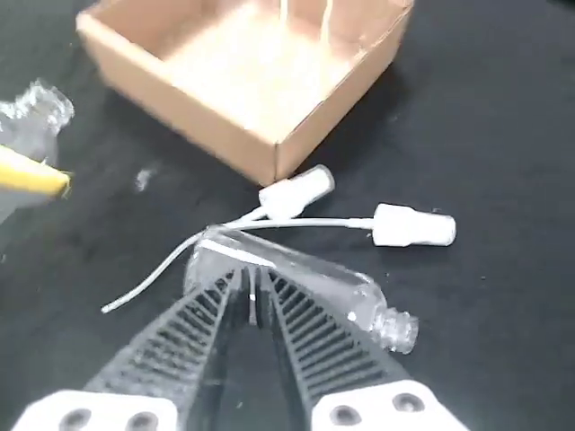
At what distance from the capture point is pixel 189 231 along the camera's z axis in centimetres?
25.1

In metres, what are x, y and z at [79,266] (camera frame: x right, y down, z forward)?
(-0.127, 0.030, 0.240)

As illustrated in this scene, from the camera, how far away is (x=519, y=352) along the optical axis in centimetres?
22.1

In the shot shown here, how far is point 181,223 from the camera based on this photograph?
25.3 centimetres

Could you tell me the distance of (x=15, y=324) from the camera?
0.744 feet

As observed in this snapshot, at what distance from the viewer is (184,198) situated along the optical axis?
0.848ft

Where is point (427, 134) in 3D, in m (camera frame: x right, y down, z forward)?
(0.090, -0.055, 0.274)

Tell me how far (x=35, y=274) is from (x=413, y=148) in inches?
9.67

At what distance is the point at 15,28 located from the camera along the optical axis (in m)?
0.318

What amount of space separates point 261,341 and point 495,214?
16.2 cm

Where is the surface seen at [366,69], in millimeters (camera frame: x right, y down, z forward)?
(47, -96, 267)

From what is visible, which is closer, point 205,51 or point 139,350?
point 139,350

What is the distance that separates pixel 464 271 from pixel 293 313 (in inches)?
6.37

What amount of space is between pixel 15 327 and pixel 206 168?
141mm

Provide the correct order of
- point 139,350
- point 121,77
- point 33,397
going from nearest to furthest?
point 139,350, point 33,397, point 121,77

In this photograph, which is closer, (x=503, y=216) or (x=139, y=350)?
(x=139, y=350)

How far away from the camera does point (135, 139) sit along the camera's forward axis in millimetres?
276

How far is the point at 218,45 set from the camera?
31.3 cm

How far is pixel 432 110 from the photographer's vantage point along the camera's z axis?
28.1 centimetres

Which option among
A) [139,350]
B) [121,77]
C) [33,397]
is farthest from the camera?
[121,77]

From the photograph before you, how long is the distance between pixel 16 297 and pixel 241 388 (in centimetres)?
13.9

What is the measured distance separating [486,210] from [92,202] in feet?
0.810
